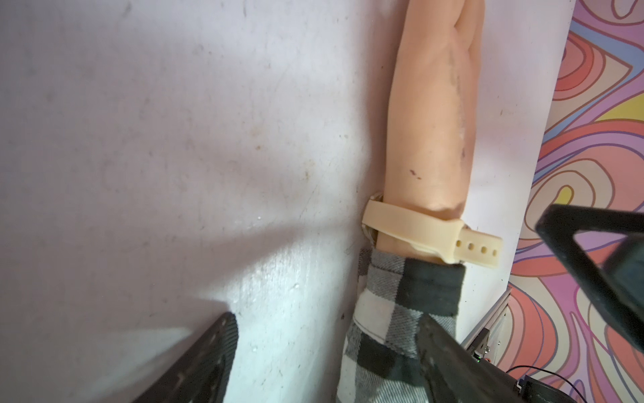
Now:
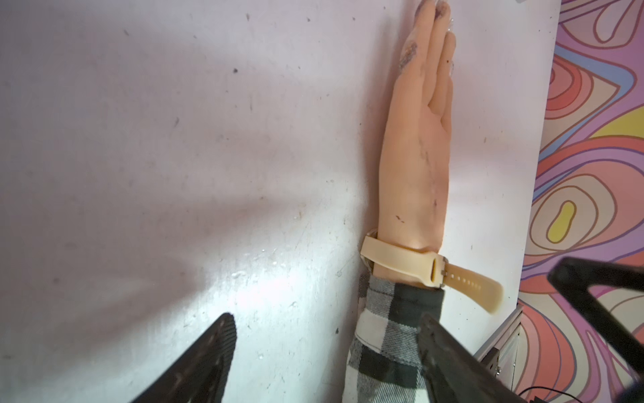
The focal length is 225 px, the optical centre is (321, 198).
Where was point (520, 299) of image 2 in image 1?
[510, 282]
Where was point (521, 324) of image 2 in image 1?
[508, 306]
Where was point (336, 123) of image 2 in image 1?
[356, 59]
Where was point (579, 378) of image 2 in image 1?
[559, 355]
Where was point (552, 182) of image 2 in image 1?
[553, 166]
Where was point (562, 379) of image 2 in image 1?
[543, 356]
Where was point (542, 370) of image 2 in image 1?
[524, 347]
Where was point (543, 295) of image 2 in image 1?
[532, 277]
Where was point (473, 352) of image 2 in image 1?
[466, 334]
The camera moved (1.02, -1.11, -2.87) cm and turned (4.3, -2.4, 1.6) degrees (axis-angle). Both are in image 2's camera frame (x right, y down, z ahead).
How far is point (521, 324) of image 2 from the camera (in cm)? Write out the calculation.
In image 1: (508, 306)
Lens distortion: small, but non-square pixels can throw off triangulation
Estimated depth ≈ 57.9 cm
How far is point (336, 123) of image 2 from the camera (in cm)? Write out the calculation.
In image 1: (356, 59)
Lens distortion: small, but non-square pixels can throw off triangulation
Estimated depth ≈ 14.1 cm
